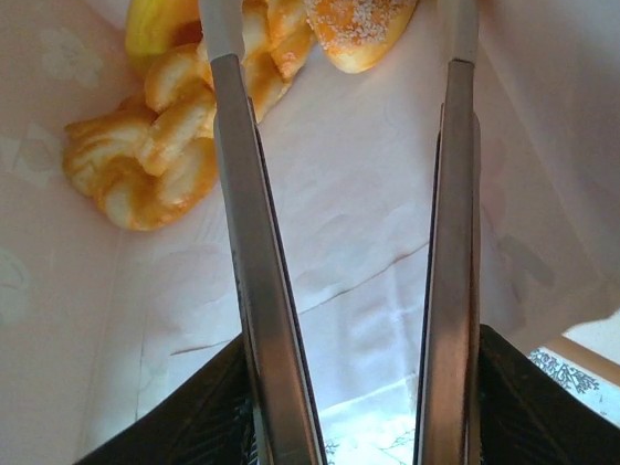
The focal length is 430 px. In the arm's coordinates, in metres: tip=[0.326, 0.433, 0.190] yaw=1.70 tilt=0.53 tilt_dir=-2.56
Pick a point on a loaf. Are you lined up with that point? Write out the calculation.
Loaf: at (360, 13)
Where the gripper would land: (431, 255)
Error right in the picture ≈ -0.024 m
Error up in the picture ≈ 0.119 m
Picture right, in the arm's axes = (cos(yaw), sin(yaw)) = (cos(1.70), sin(1.70)) = (-0.129, 0.992)
Picture up, in the arm's axes = (-sin(yaw), cos(yaw)) = (-0.992, -0.129)
Move = error right × picture right + error up × picture up = -0.024 × (-0.129, 0.992) + 0.119 × (-0.992, -0.129) = (-0.115, -0.039) m
Target = tip + move = (0.326, 0.433) + (-0.115, -0.039) = (0.211, 0.394) m
Distance to move = √((-0.115)² + (-0.039)²) = 0.121 m
Lined up (within 0.02 m)? 0.121 ≥ 0.02, so no
